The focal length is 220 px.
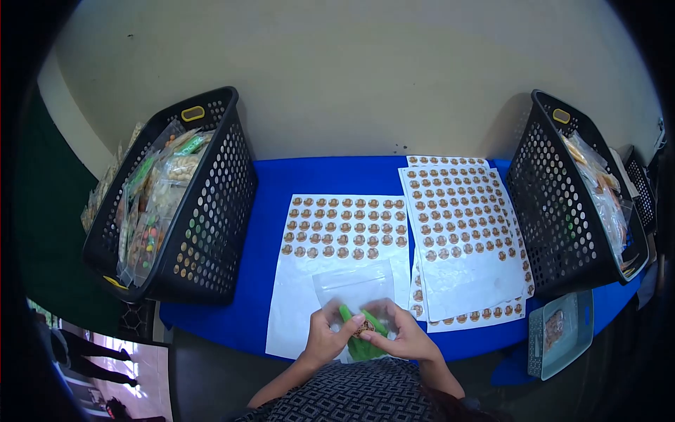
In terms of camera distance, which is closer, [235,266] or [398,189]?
[235,266]

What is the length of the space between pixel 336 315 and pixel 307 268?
29.9 centimetres

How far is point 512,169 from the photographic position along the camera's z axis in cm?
54.2

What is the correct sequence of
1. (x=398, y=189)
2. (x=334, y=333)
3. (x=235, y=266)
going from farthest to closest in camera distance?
(x=398, y=189) > (x=235, y=266) > (x=334, y=333)

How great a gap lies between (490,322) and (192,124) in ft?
3.473

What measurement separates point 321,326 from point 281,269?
0.324 m

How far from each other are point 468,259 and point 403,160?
0.385 m

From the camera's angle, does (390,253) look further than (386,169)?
No

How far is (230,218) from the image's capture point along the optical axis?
0.466 metres

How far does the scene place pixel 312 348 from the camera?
0.797 ft

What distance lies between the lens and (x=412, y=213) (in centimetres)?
59.3

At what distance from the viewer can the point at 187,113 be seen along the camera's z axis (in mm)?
514

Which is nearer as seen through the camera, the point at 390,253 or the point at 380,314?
the point at 380,314

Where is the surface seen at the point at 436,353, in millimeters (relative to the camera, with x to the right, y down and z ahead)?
(131, 210, 229)

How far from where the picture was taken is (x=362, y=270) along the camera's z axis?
25.2 cm

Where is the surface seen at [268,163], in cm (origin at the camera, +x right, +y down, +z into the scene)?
(-27.5, -15.1, 75.3)

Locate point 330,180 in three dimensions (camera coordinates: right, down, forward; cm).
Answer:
(-4.1, -7.8, 69.7)

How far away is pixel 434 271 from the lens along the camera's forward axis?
0.500 meters

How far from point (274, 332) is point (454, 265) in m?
0.494

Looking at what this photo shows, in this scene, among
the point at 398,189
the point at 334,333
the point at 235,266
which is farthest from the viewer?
the point at 398,189

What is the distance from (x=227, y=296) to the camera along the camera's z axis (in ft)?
1.511

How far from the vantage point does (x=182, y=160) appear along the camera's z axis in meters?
0.396

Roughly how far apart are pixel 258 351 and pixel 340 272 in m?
0.393
